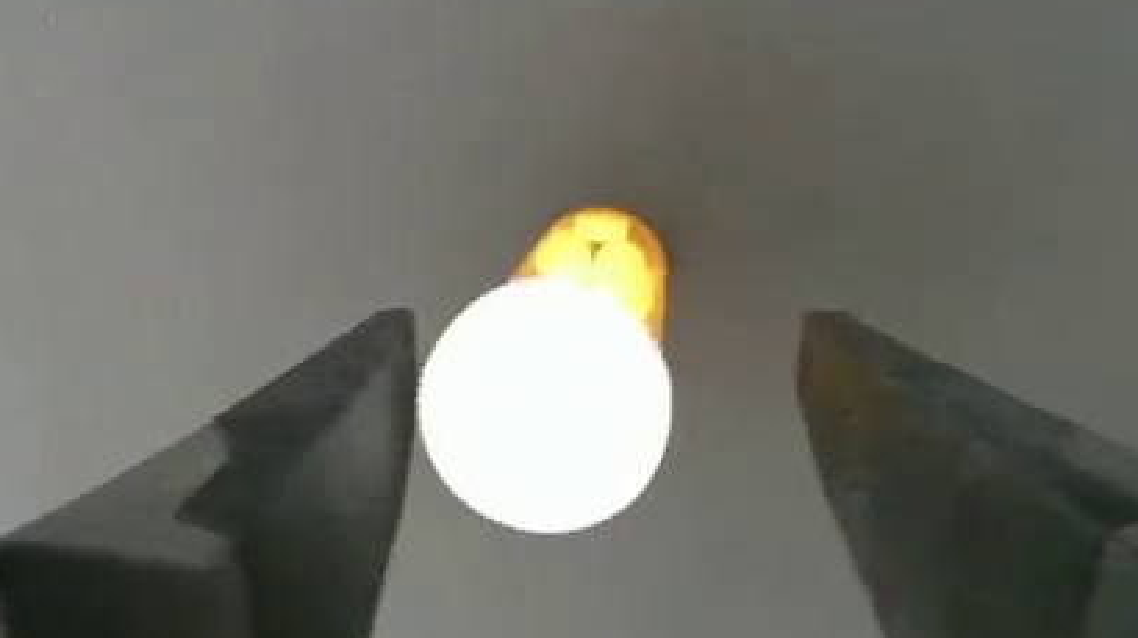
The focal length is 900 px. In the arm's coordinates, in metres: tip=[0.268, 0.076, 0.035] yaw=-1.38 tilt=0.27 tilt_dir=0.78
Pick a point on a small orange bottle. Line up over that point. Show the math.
Small orange bottle: pixel (548, 389)
Going straight down, the gripper lands at: (615, 363)
Offset right in the image ≈ -0.006 m
Offset up in the image ≈ 0.001 m
Image right, in the arm's axes = (cos(yaw), sin(yaw)) = (cos(-1.38), sin(-1.38)) = (0.190, -0.982)
Image up, in the arm's axes = (-sin(yaw), cos(yaw)) = (0.982, 0.190)
Move = offset right × image right + offset up × image up = -0.006 × (0.190, -0.982) + 0.001 × (0.982, 0.190) = (0.000, 0.006) m
New position = tip + move = (0.268, 0.076) + (0.000, 0.006) = (0.268, 0.082) m
Length of the move = √(0.000² + 0.006²) = 0.006 m
Already lined up (within 0.02 m)? 0.006 < 0.02, so yes
